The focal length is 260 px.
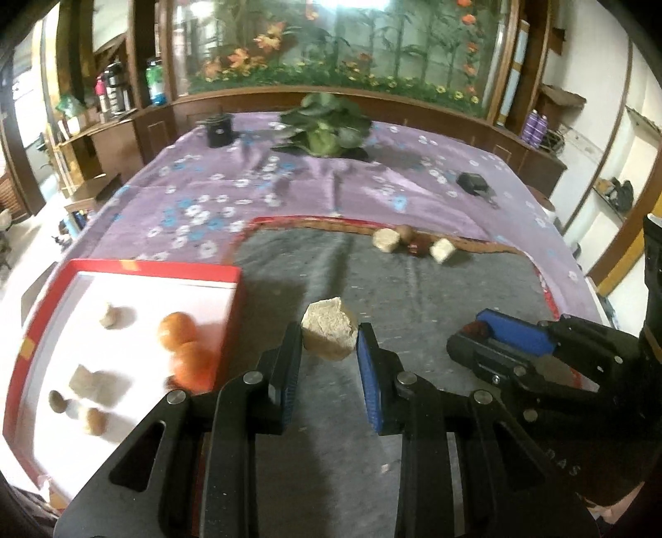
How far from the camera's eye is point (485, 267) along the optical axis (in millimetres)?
268

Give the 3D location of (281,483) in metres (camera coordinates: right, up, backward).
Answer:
(-0.031, -0.141, -0.122)

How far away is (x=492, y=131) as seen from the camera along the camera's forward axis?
1062mm

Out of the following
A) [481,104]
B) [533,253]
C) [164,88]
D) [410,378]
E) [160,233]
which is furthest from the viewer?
[481,104]

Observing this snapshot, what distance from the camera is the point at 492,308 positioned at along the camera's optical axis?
9.11 inches

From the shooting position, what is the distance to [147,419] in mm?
52

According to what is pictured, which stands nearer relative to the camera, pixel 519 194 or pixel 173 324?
pixel 173 324

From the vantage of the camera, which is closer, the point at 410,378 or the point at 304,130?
the point at 410,378

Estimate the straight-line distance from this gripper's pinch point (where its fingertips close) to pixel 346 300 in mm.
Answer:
99

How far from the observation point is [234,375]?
0.170 meters

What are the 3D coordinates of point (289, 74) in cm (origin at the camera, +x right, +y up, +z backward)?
(-19.7, 99.2, -100.3)

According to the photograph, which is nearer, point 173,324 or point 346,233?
point 173,324

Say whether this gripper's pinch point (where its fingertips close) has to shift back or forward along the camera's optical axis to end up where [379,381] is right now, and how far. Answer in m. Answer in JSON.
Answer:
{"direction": "back", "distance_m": 0.053}

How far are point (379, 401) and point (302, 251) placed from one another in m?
0.205

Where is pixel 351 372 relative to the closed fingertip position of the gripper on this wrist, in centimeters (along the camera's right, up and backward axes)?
(1.8, -4.3, -5.1)

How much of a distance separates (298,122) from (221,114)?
0.187 meters

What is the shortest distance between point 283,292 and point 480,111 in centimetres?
152.9

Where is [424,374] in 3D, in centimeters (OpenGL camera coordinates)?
(7.9, -8.4, -18.4)

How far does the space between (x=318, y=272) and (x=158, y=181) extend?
348mm

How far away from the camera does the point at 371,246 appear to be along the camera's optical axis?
0.272 metres

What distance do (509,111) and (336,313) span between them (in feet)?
5.960

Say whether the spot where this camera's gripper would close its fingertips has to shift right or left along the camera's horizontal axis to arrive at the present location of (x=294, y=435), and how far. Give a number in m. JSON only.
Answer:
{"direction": "left", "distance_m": 0.022}

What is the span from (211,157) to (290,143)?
0.155 metres

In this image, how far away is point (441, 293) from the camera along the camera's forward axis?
0.787 ft

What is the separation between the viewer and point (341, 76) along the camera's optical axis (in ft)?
3.322

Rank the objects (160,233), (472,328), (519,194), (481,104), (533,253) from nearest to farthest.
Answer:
(472,328), (160,233), (533,253), (519,194), (481,104)

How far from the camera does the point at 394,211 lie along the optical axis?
12.77 inches
